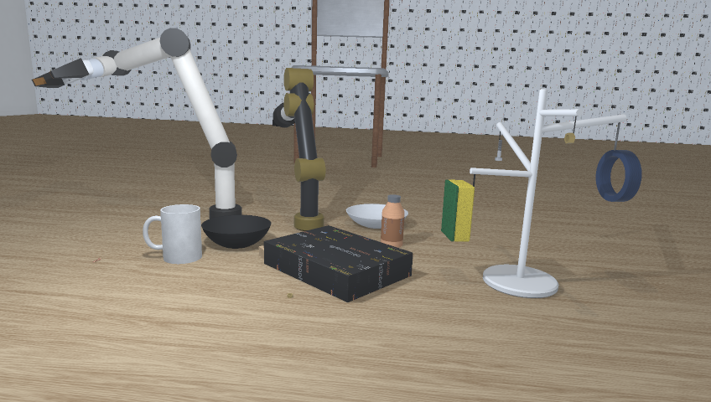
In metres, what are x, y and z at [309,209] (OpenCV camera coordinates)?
(-0.118, 0.023, 1.216)

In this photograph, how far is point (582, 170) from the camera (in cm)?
240.5

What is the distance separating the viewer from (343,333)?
715 mm

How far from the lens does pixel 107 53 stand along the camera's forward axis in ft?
4.15

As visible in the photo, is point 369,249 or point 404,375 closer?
point 404,375

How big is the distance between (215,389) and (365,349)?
212 millimetres

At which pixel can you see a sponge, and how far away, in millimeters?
(457,210), 876 millimeters

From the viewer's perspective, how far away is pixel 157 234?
114.9cm

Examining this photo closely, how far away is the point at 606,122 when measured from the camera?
2.846 ft

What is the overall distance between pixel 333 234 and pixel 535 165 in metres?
0.44

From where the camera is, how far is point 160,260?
978 millimetres

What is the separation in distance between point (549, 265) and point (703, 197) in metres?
1.25

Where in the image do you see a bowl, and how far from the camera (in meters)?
[236,227], 1.154 meters

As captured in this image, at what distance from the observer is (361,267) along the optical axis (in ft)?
2.77

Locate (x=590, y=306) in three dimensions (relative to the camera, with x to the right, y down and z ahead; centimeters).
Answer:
(42.1, 18.8, 84.1)

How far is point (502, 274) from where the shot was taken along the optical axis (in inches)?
36.90

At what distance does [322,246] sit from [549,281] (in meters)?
0.45

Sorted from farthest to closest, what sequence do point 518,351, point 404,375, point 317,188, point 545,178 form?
point 545,178
point 317,188
point 518,351
point 404,375

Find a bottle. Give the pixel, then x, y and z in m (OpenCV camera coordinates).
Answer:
(392, 222), at (0.087, 0.050, 1.098)

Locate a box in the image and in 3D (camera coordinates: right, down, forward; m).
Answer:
(338, 261), at (-0.032, 0.112, 0.870)

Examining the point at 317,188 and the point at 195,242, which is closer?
the point at 195,242
